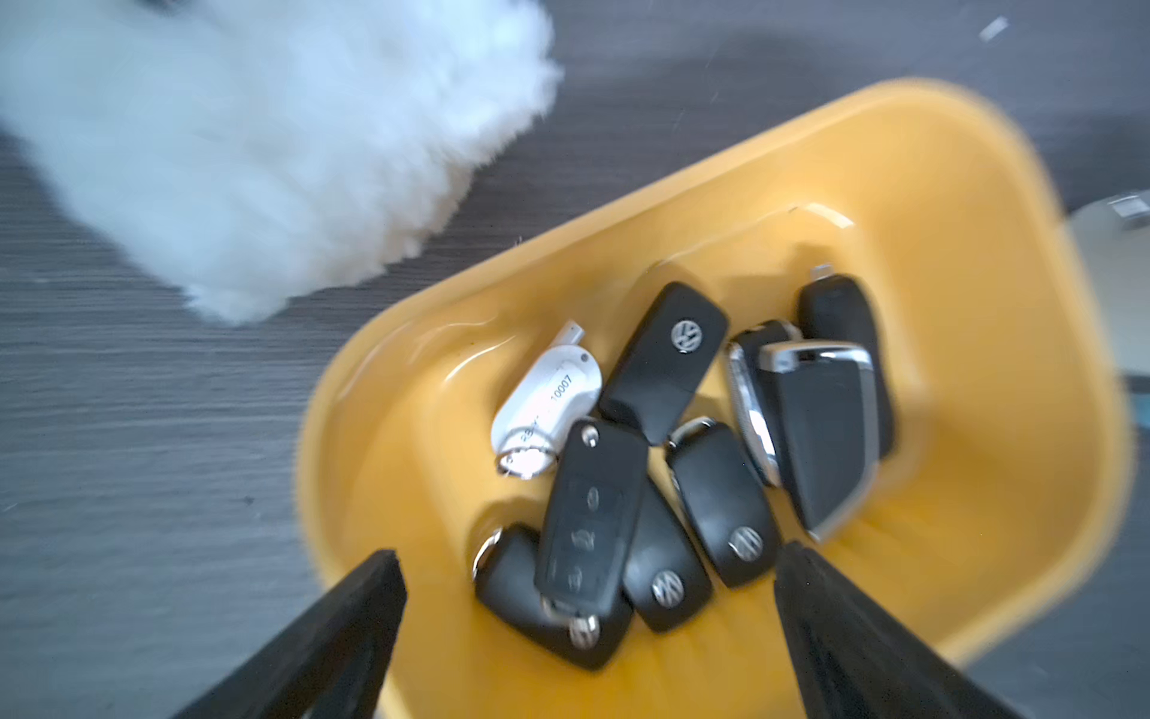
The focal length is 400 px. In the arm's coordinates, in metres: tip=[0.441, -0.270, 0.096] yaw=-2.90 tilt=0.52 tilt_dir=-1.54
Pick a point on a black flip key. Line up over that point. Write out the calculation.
Black flip key: pixel (668, 590)
Where the gripper would land: (567, 501)
Offset right in the picture ≈ 0.040 m
Offset up in the picture ≈ -0.037 m
Picture right, in the arm's axes = (cos(yaw), sin(yaw)) = (cos(-2.90), sin(-2.90)) = (-0.971, -0.239)
Picture up, in the arm's axes = (-sin(yaw), cos(yaw)) = (0.239, -0.971)
Move = offset right × picture right + offset up × picture up = 0.040 × (-0.971, -0.239) + (-0.037) × (0.239, -0.971) = (-0.048, 0.026) m
New position = tip + move = (0.441, -0.270) + (-0.048, 0.026) = (0.393, -0.244) m
Distance to move = √((-0.048)² + 0.026²) = 0.055 m
Lined up before the move (within 0.02 m)? 0.055 ≥ 0.02, so no
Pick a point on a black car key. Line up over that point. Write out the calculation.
Black car key: pixel (677, 340)
Where the gripper would land: (567, 501)
Offset right in the picture ≈ 0.042 m
Offset up in the picture ≈ 0.055 m
Picture right, in the arm's axes = (cos(yaw), sin(yaw)) = (cos(-2.90), sin(-2.90)) = (-0.971, -0.239)
Picture up, in the arm's axes = (-sin(yaw), cos(yaw)) = (0.239, -0.971)
Move = offset right × picture right + offset up × picture up = 0.042 × (-0.971, -0.239) + 0.055 × (0.239, -0.971) = (-0.028, -0.063) m
New position = tip + move = (0.441, -0.270) + (-0.028, -0.063) = (0.413, -0.333) m
Distance to move = √((-0.028)² + (-0.063)²) = 0.069 m
Lined up before the move (within 0.02 m)? 0.069 ≥ 0.02, so no
